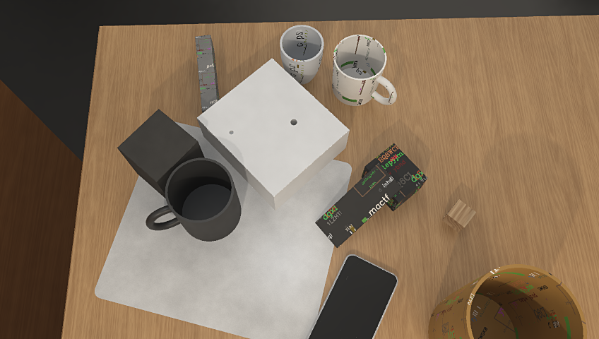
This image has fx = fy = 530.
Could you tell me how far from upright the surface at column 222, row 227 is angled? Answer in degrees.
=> 0
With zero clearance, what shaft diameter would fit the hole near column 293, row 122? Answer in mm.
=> 9
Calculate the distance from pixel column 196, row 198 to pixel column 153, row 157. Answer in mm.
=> 99
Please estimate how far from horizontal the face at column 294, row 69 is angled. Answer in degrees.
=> 87
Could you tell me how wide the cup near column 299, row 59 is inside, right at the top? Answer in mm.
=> 55
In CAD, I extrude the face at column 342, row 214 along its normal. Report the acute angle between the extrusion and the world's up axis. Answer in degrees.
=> 25
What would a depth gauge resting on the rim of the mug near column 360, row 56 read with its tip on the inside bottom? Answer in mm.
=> 76
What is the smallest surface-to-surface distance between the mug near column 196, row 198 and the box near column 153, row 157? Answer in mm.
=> 5
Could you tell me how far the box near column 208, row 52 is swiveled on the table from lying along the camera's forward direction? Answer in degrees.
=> 10
